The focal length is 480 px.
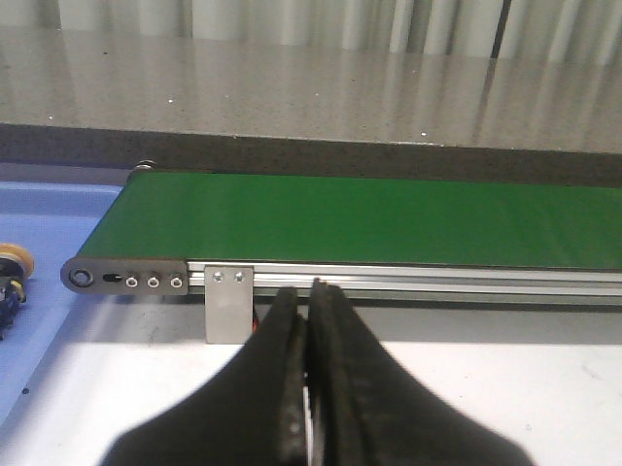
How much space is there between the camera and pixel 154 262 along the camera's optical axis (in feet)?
1.052

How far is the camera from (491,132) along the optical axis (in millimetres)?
555

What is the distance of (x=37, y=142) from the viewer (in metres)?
0.482

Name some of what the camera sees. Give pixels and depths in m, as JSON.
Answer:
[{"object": "round orange cap", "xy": [12, 260], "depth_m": 0.377}, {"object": "green belt", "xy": [369, 223], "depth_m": 0.386}, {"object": "blue tray", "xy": [53, 208], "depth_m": 0.499}]

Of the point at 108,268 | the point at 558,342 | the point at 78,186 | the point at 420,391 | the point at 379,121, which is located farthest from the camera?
the point at 379,121

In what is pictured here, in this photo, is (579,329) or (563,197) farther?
(563,197)

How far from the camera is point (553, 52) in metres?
1.109

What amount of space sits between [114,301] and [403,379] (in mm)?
357

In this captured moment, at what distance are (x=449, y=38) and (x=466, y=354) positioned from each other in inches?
36.72

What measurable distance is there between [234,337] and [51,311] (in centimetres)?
12.9

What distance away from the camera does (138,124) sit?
496mm

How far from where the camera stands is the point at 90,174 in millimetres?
502

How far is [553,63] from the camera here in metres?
1.099

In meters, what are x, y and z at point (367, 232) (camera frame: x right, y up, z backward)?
(0.044, -0.017, -0.373)

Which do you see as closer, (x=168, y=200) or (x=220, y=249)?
(x=220, y=249)

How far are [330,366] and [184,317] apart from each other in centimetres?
31.5

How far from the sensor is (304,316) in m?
0.324

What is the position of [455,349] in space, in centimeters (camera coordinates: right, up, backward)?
(10.9, -10.6, -36.5)
